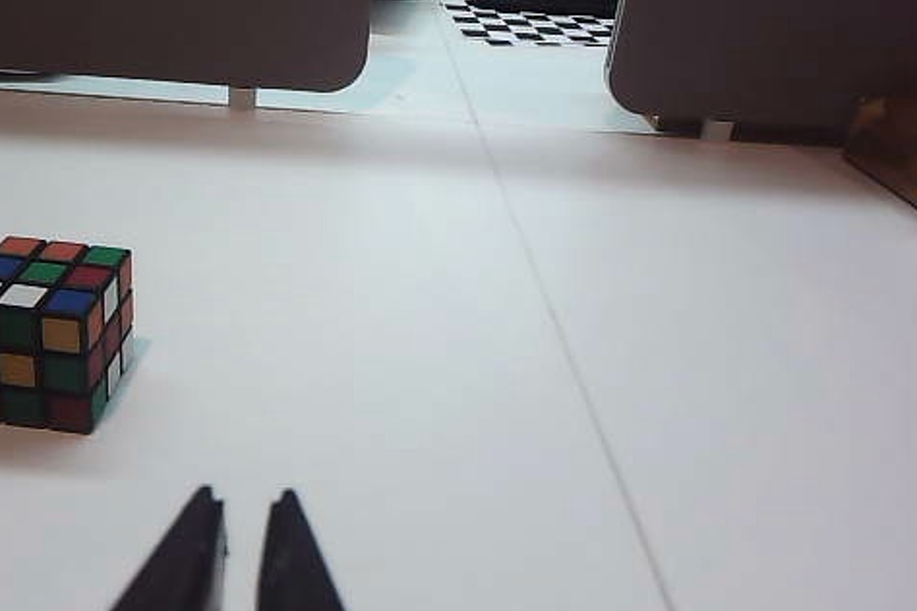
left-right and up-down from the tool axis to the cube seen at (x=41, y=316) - 0.109m left, 0.142m down.
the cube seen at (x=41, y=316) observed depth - 0.343m.
